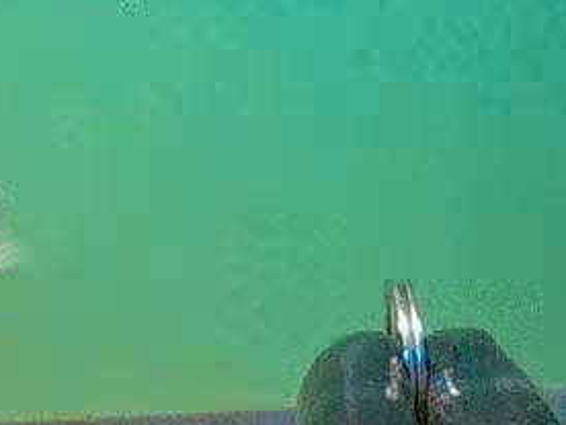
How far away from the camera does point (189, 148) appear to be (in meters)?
0.38

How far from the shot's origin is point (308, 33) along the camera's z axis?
36.1 cm

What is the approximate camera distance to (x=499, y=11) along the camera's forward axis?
0.35 meters

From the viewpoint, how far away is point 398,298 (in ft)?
0.35

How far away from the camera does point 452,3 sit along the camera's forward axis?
35.1 cm

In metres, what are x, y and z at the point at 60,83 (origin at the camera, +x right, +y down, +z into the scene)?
(-0.099, -0.056, 0.378)

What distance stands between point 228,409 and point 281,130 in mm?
148

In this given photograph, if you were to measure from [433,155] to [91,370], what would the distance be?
8.02 inches

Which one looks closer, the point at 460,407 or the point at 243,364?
the point at 460,407

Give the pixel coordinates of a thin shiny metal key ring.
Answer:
[405, 325]

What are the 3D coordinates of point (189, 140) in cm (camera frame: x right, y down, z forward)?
(-4.2, -3.1, 37.9)

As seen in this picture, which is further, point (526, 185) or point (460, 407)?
point (526, 185)

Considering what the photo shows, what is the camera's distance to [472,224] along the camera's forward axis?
37.5 centimetres

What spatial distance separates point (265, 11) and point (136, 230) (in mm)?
118

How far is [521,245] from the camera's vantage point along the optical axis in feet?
1.23

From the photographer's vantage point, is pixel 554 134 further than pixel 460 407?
Yes

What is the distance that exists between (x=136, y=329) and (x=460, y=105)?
190mm

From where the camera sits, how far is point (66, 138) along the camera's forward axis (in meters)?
0.39
